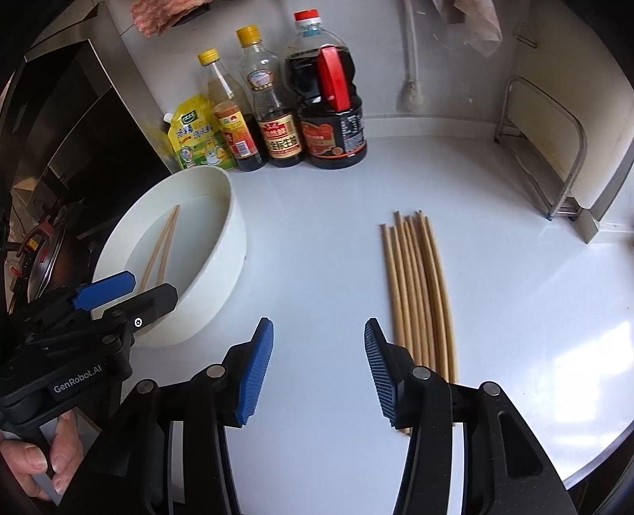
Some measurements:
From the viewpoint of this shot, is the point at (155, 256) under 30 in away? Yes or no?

yes

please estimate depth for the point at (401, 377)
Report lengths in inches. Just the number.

2.9

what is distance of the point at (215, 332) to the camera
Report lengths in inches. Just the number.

10.7

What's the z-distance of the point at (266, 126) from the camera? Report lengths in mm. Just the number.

331

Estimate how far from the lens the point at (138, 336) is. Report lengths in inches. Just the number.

7.6

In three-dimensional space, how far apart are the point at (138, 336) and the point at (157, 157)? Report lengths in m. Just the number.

0.359

